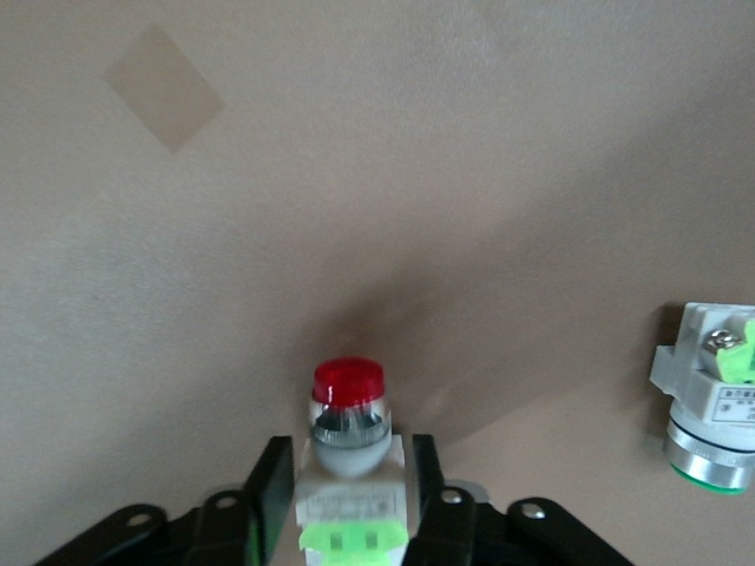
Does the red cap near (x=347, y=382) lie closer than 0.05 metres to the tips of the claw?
Yes
